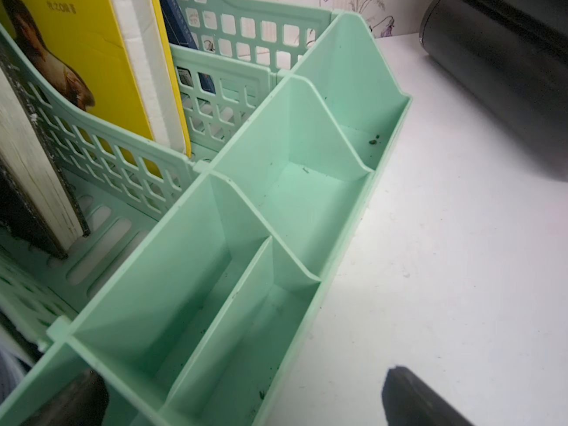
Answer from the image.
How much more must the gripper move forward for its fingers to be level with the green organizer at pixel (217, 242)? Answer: 74 mm in the pointing direction.
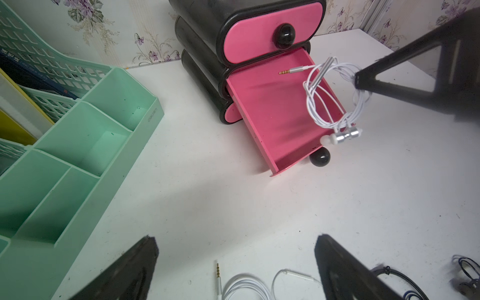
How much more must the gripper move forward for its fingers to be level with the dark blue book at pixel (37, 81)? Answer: 234 mm in the pointing direction.
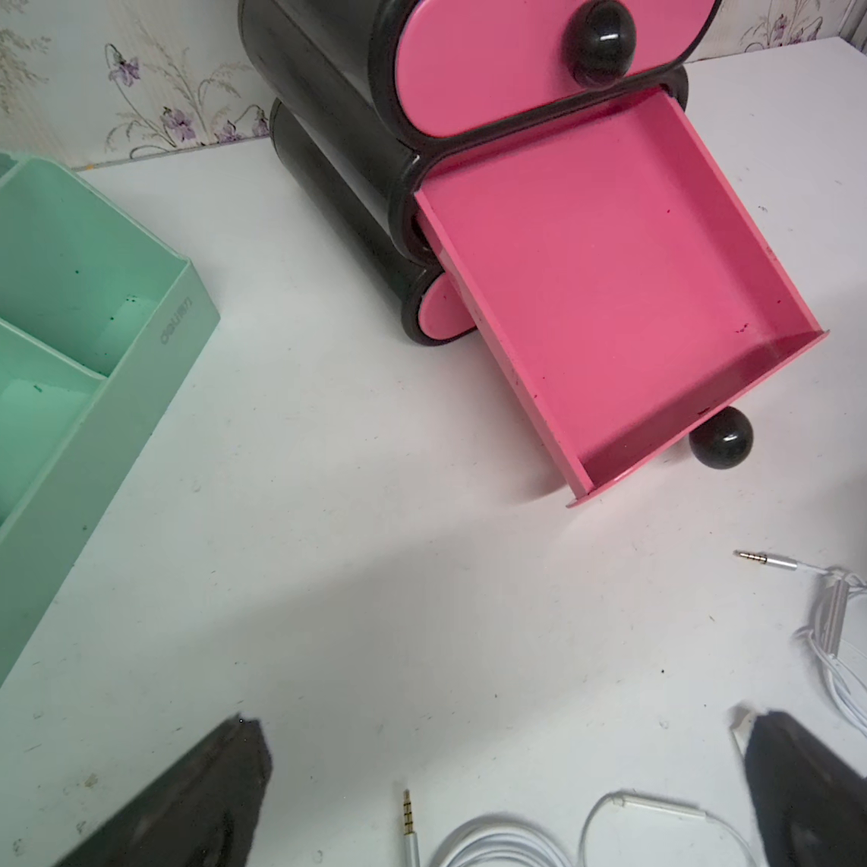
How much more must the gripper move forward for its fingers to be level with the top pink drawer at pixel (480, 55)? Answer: 181 mm in the pointing direction.
